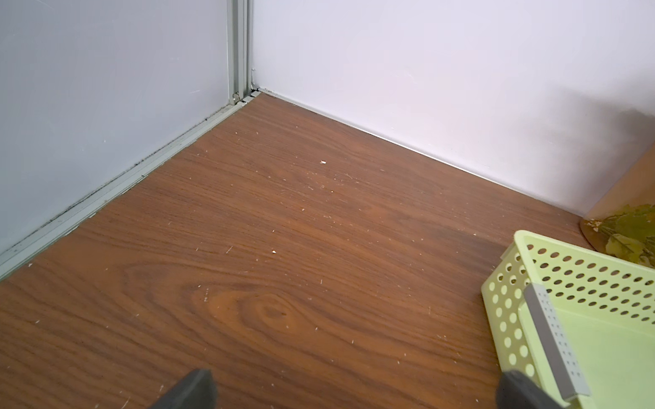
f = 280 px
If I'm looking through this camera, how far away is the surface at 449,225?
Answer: 0.39 m or so.
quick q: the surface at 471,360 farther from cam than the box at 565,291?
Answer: no
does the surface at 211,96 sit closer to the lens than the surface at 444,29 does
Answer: no
